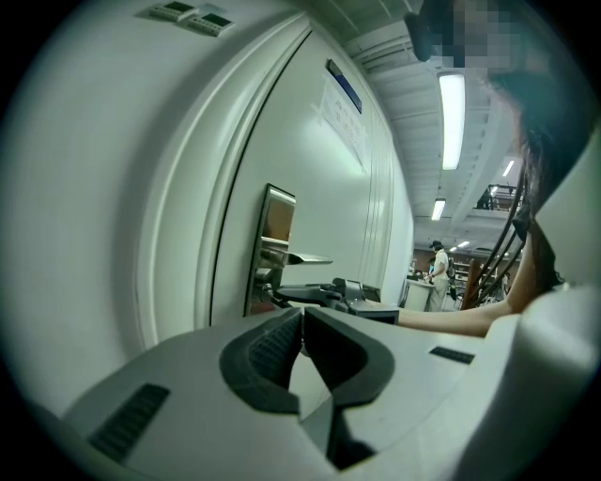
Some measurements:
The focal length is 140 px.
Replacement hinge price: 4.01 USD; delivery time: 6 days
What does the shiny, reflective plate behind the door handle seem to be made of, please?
It seems to be made of polished metal.
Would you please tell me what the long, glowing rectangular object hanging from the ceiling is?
It is a ceiling light.
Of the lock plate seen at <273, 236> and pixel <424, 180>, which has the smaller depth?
The lock plate seen at <273, 236>.
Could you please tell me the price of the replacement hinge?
4.01 USD
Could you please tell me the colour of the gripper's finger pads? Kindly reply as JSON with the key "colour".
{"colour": "black"}
